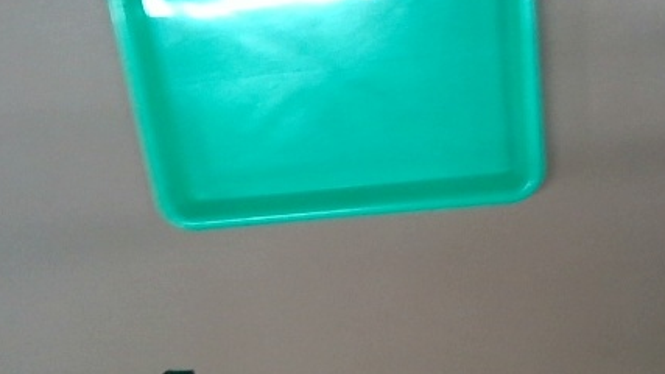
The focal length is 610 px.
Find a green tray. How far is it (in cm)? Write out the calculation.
Position in the image: (330, 56)
Opposite edges: (130, 89), (536, 34)
Apparent span = √((536 − 130)² + (89 − 34)²) = 410 px
Real span ≈ 33.7 cm
Depth = focal length × real span ÷ apparent span = 610 × 33.7 ÷ 410 = 50.1 cm
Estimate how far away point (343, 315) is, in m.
0.577
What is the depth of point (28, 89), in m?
0.530
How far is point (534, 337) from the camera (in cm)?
57.2
